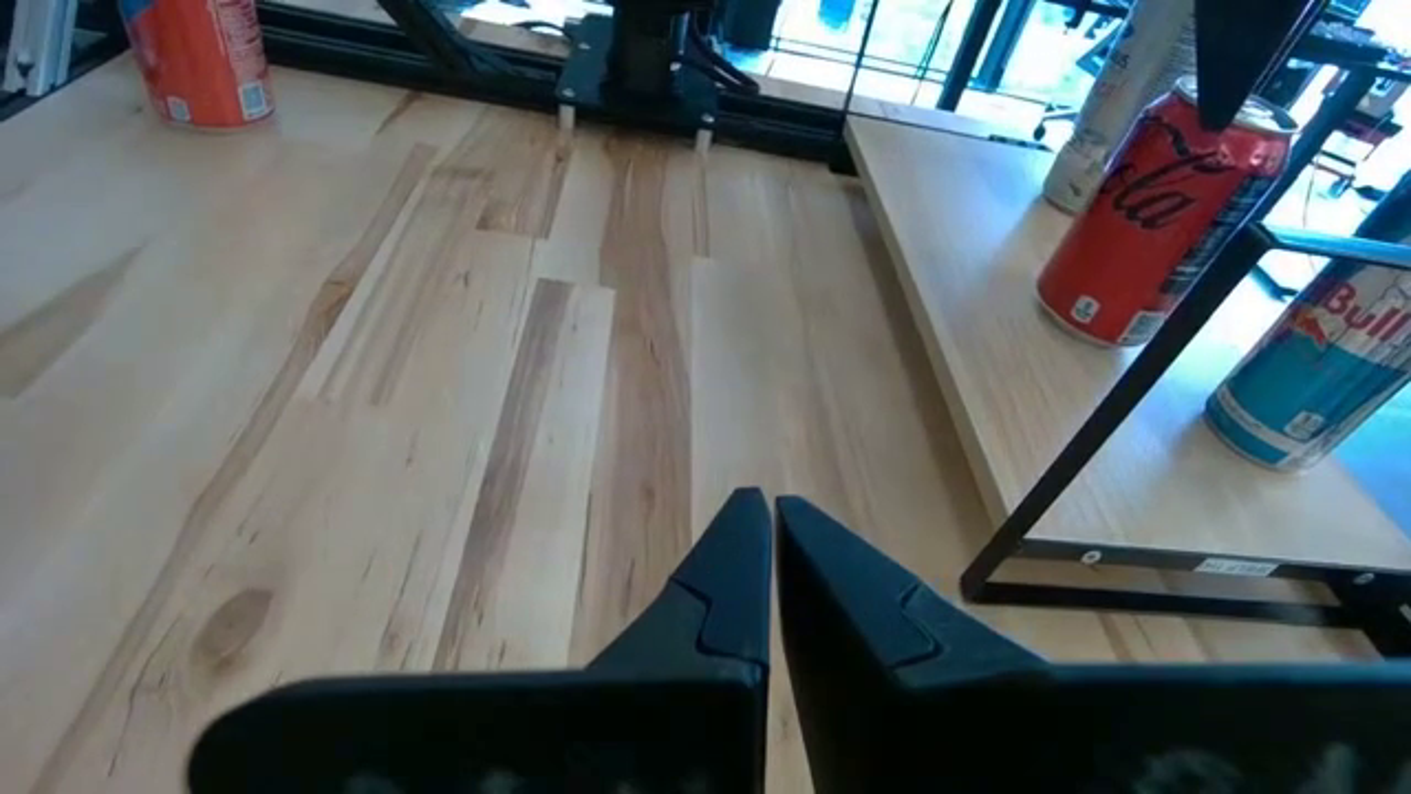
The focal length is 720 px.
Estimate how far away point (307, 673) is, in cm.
22.7
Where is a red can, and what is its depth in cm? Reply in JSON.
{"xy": [1187, 179], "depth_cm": 32.6}
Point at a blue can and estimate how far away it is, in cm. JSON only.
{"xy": [1326, 367], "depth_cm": 29.9}
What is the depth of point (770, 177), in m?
0.555
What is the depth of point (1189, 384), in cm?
37.3
